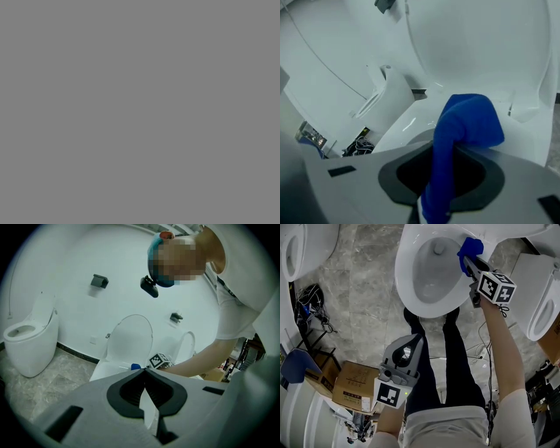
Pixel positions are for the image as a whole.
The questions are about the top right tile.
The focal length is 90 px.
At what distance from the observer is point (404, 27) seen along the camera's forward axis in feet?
1.98

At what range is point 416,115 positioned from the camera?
286 mm

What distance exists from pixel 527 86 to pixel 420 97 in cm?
124.9

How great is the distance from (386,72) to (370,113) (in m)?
0.41

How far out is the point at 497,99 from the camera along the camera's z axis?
0.15 meters

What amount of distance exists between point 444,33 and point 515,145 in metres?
0.26

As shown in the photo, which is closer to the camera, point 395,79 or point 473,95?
point 473,95

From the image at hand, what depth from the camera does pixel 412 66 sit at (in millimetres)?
969

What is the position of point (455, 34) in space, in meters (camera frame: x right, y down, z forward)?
(0.071, -0.170, 0.153)

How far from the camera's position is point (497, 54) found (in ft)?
0.37

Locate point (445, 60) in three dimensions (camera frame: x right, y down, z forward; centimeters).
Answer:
(6.4, -14.0, 22.5)

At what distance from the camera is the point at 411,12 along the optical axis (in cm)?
19.5

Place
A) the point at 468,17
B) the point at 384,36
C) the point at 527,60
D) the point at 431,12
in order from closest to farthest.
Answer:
the point at 527,60
the point at 468,17
the point at 431,12
the point at 384,36

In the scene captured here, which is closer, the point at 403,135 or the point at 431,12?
the point at 431,12

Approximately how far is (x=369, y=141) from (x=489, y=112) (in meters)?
1.57

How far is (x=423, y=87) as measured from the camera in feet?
3.91

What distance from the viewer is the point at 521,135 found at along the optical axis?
0.271 ft

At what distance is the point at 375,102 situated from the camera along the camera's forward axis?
0.85 meters

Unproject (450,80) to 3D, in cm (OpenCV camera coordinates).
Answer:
(8.8, -9.3, 25.5)

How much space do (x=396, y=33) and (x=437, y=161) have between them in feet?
3.33

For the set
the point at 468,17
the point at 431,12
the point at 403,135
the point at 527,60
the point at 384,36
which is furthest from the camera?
the point at 384,36

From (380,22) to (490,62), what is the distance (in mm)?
1165

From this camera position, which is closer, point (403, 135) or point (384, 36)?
point (403, 135)
